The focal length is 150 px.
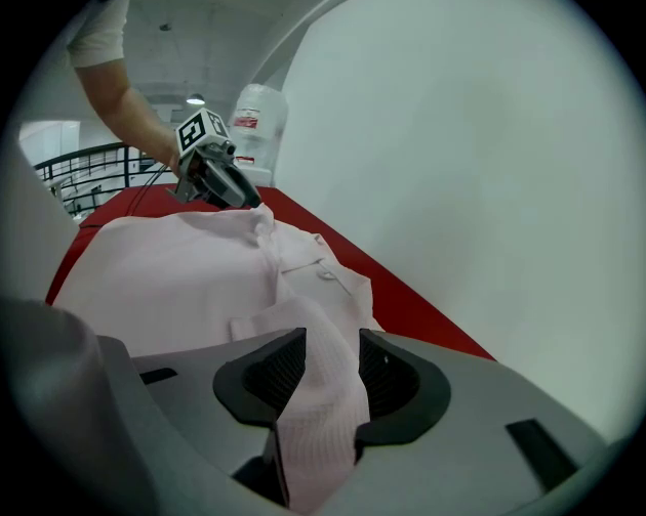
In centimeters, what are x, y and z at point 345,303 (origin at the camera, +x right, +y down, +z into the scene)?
(3.4, 7.0, 23.1)

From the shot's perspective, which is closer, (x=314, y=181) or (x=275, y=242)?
(x=275, y=242)

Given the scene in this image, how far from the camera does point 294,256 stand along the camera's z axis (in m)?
0.305

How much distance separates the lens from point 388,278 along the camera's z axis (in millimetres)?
341

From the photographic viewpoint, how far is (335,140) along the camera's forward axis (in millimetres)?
455

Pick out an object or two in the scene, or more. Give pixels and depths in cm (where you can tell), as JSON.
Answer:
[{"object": "white jug", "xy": [258, 119], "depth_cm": 60.2}, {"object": "shirt", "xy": [170, 282]}]

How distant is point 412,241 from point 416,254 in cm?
3.2

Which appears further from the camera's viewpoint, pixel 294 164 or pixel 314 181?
pixel 294 164

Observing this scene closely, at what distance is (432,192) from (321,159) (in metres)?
0.418

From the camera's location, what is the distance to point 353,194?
433mm

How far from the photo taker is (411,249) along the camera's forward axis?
323 millimetres

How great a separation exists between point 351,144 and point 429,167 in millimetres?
258

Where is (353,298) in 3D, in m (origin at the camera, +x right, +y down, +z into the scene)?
(0.048, 0.065, 0.239)

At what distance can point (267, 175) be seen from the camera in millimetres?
798

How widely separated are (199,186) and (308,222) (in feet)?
1.072

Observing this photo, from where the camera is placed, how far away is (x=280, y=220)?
0.461 meters

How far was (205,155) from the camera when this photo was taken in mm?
190

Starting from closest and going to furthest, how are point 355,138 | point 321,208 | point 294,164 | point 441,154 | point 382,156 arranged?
point 441,154, point 382,156, point 355,138, point 321,208, point 294,164
